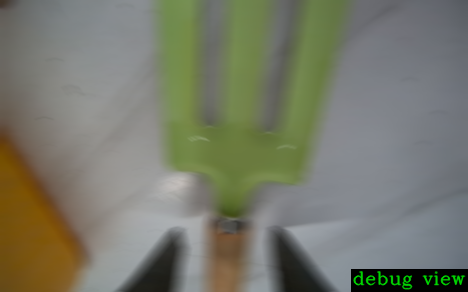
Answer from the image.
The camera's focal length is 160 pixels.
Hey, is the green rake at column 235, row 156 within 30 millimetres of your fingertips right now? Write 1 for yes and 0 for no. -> 0
